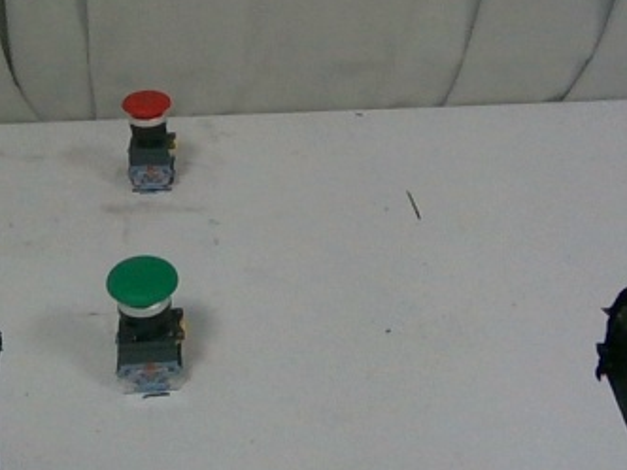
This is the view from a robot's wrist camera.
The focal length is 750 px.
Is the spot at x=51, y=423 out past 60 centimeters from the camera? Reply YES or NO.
NO.
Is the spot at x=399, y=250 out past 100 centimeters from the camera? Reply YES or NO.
NO.
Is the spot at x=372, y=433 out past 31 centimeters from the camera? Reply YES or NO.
YES.
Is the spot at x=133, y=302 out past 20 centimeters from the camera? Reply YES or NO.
YES.
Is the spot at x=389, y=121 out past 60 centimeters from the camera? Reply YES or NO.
YES.
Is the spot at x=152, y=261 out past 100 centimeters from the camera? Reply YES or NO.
NO.
